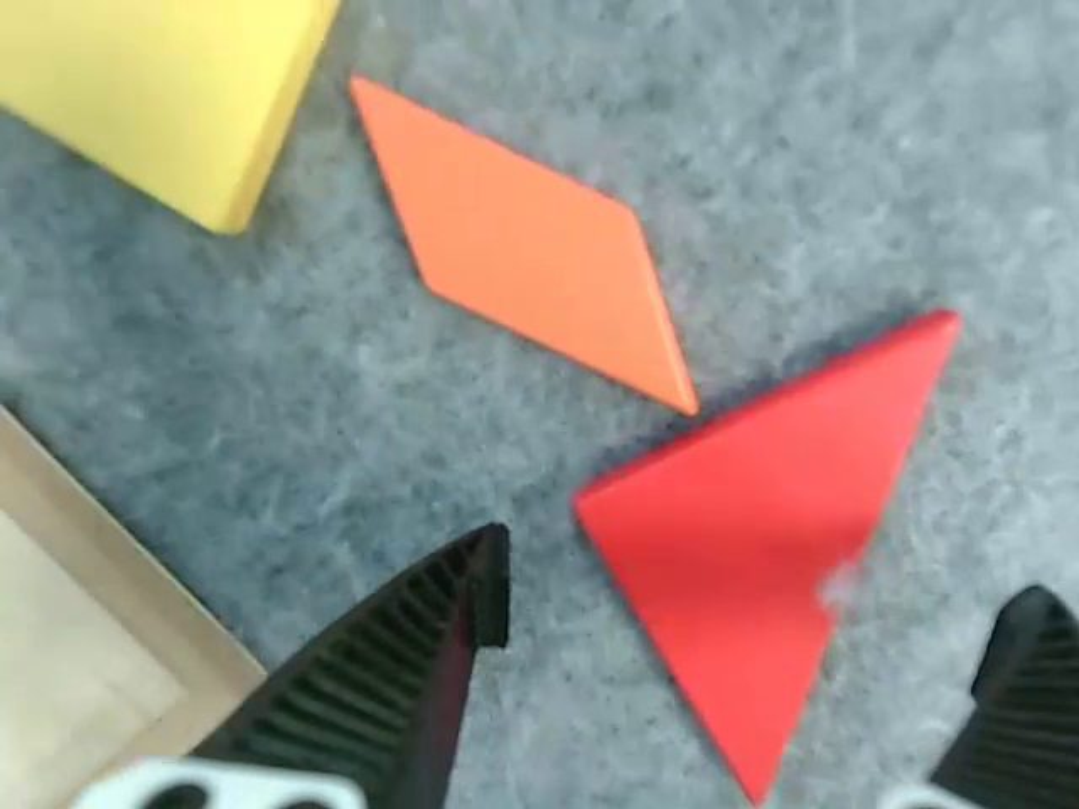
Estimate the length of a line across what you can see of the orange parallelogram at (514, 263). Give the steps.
Real size: about 2.6 cm
Opposite edges: (488, 318), (559, 172)
Size in pixels = sqrt((559 - 488)^2 + (318 - 172)^2) = 162 px
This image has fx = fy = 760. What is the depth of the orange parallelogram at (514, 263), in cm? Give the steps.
Distance from the camera = focal length * real size / size in pixels = 760 * 2.6 / 162 = 12.2 cm
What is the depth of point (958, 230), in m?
0.120
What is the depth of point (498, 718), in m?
0.154
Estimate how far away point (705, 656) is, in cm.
13.6
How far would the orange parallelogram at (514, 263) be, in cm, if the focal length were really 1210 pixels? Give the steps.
Distance from the camera = focal length * real size / size in pixels = 1210 * 2.6 / 162 = 19.4 cm
